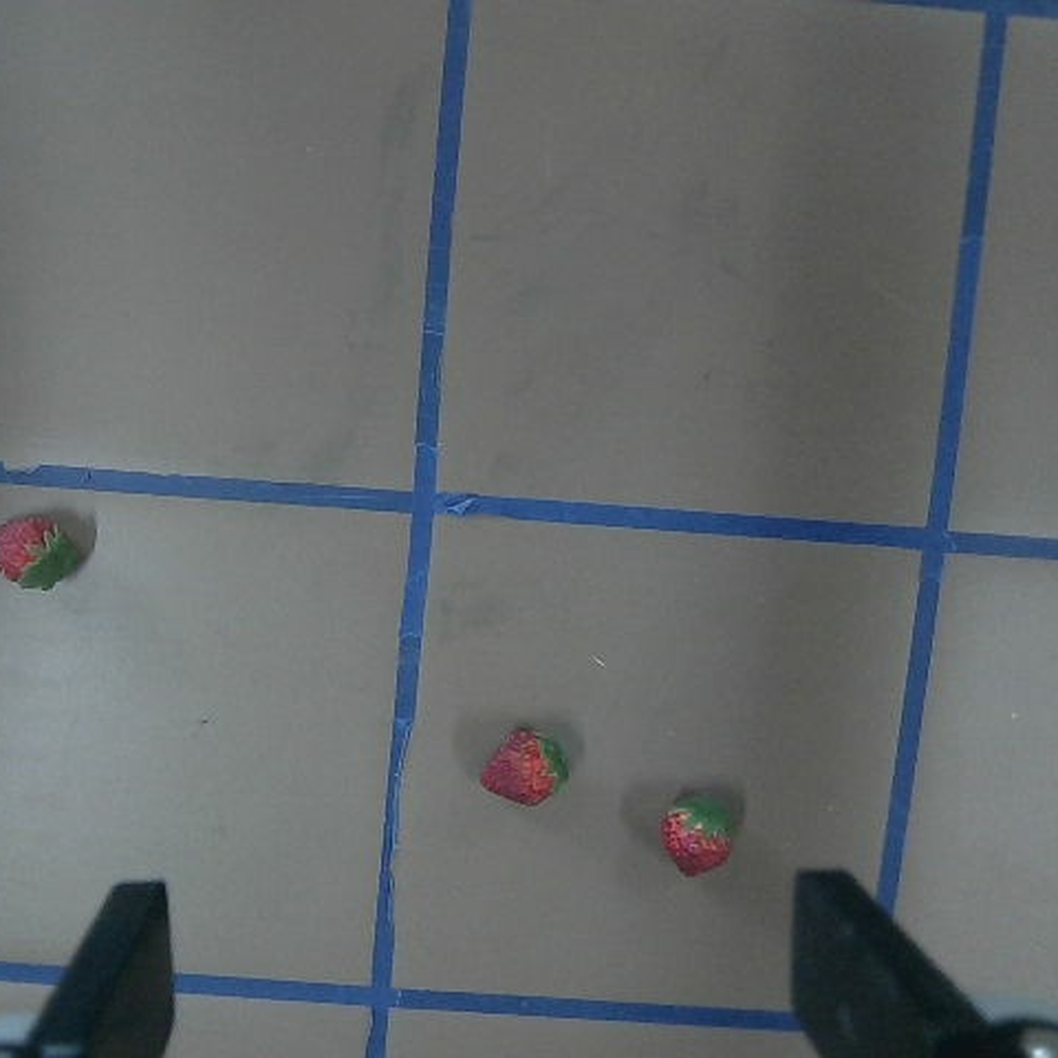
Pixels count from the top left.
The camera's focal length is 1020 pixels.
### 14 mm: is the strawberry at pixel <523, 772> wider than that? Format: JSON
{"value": true}

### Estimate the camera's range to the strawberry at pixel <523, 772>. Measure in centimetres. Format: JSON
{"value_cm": 45.0}

